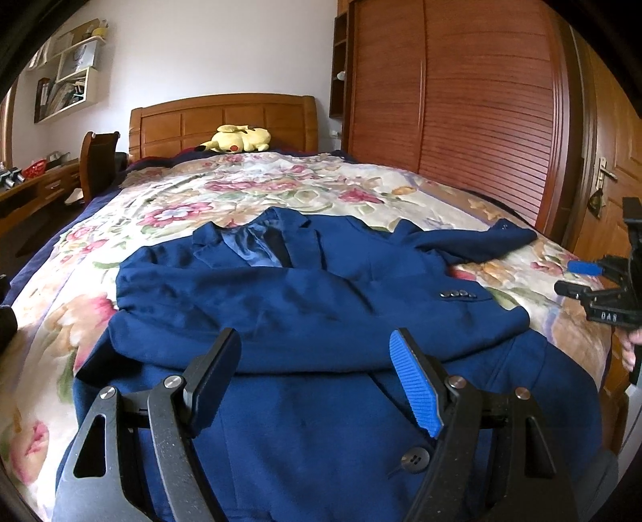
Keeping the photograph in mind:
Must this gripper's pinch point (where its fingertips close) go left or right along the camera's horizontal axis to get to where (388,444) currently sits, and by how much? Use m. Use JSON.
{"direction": "right", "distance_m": 0.045}

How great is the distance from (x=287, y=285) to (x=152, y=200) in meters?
0.673

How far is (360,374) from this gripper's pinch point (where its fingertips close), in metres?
0.070

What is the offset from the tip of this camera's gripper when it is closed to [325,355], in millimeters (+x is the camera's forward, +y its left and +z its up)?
(51, -8, -31)

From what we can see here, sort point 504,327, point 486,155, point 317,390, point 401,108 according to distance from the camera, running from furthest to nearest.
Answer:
point 401,108
point 486,155
point 504,327
point 317,390

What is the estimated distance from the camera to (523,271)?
35.0 centimetres

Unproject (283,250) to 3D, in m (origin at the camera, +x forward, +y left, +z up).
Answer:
(0.351, 0.045, 0.028)

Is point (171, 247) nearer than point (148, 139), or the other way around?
point (171, 247)

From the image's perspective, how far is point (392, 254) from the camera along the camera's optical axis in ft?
1.101

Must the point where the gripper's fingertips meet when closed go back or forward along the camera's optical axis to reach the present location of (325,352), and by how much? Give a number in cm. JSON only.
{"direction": "forward", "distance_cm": 5.6}

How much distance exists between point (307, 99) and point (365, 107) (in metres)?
0.559

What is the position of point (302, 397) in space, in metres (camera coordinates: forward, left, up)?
(0.155, 0.009, -0.088)

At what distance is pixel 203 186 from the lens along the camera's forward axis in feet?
2.619

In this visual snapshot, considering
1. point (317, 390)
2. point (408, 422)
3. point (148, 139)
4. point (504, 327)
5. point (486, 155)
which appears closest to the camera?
point (408, 422)

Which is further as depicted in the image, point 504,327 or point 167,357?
point 504,327

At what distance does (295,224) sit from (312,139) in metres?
1.606

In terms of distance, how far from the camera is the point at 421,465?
3.93 inches

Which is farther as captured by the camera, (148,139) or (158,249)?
(148,139)

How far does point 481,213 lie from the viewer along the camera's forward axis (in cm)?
55.3

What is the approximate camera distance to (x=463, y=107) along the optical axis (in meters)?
0.699

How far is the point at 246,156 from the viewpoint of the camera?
1.315 meters

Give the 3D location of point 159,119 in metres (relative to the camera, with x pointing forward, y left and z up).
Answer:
(1.191, 1.054, 1.021)

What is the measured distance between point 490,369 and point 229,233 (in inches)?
15.79

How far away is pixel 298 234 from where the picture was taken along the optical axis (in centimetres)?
40.0

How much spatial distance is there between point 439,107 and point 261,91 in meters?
1.305

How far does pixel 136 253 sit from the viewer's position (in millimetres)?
302

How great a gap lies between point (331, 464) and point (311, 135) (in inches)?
77.48
